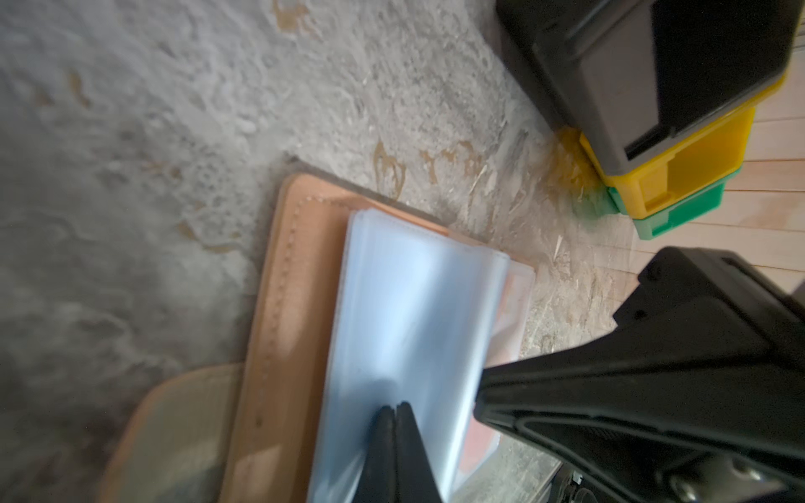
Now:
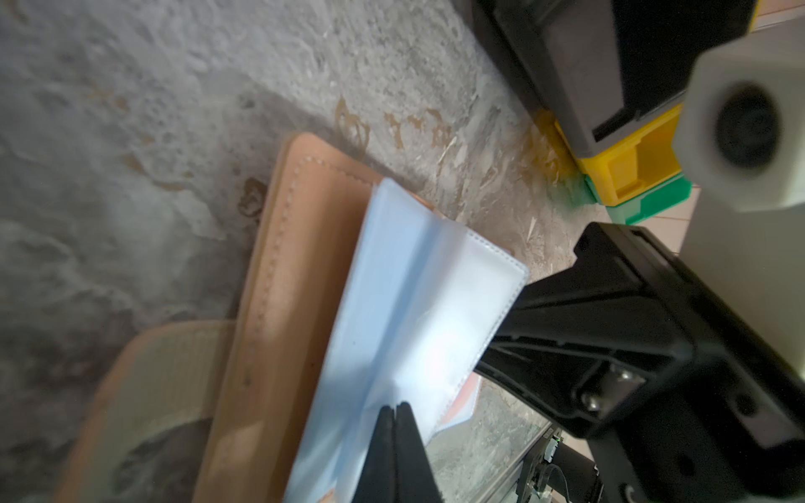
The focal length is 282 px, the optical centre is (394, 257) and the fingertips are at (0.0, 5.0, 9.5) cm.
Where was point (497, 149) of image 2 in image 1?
[525, 172]
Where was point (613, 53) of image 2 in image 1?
[651, 74]
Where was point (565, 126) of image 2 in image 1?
[596, 146]
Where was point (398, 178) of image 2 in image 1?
[431, 212]
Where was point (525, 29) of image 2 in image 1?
[563, 60]
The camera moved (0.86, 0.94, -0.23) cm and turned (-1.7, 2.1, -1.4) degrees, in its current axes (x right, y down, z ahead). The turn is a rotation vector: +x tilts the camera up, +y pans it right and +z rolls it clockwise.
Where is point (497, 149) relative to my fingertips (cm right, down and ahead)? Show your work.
Match in image 1: (525, 172)
Lens distortion: small
Corrected for the turn = (525, 172) rotated by (1.7, -2.1, 1.4) degrees = (516, 167)
Disparity in x = 516 - 497 = 19 px
Pixels from centre = 516 - 394 = 122 px
Depth = (focal length · move right - pixels from centre · move ahead) / disparity = (282 · 0.86 - 122 · (-0.23)) / 19 = (242.52 - (-28.06)) / 19 = 270.58 / 19 = 14.2 cm
Right of the camera ≈ 5.2 cm
Down from the camera ≈ -5.1 cm
Offset = (right, down, depth) - fingertips = (5.2, -5.1, 14.2) - (0.0, 5.0, 9.5) = (5.2, -10.1, 4.7) cm
Is that point where the fingertips would close? no
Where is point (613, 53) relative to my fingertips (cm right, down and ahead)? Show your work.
Match in image 1: (651, 74)
Lens distortion: small
Corrected for the turn = (651, 74) rotated by (1.7, -2.1, 1.4) degrees = (642, 74)
Disparity in x = 642 - 613 = 29 px
Pixels from centre = 642 - 394 = 248 px
Depth = (focal length · move right - pixels from centre · move ahead) / disparity = (282 · 0.86 - 248 · (-0.23)) / 29 = (242.52 - (-57.04)) / 29 = 299.56 / 29 = 10.3 cm
Right of the camera ≈ 8.0 cm
Down from the camera ≈ -7.0 cm
Offset = (right, down, depth) - fingertips = (8.0, -7.0, 10.3) - (0.0, 5.0, 9.5) = (8.0, -12.0, 0.8) cm
Is that point where the fingertips would close? no
